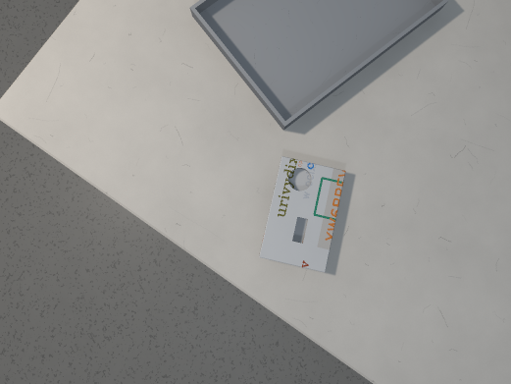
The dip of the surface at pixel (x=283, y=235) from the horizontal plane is 0°.
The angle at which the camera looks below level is 87°.
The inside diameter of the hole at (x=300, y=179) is 2 cm.
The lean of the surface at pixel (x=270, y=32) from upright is 90°.
